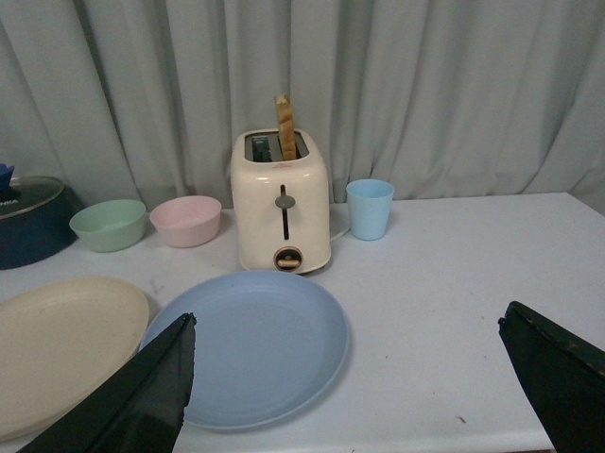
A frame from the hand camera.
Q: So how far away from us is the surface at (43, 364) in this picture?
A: 0.413 m
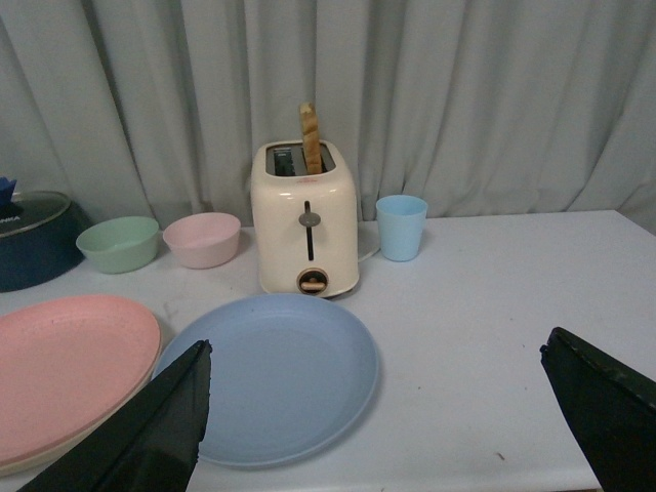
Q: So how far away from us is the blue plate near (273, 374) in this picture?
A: 0.434 m
